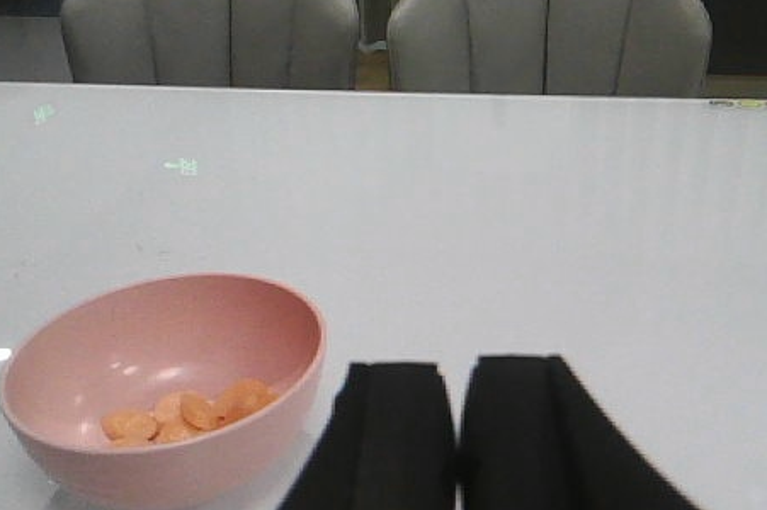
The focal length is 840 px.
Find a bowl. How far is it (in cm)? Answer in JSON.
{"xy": [191, 332], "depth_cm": 41.9}
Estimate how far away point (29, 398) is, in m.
0.350
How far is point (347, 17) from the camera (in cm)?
128.9
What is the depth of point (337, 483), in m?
0.088
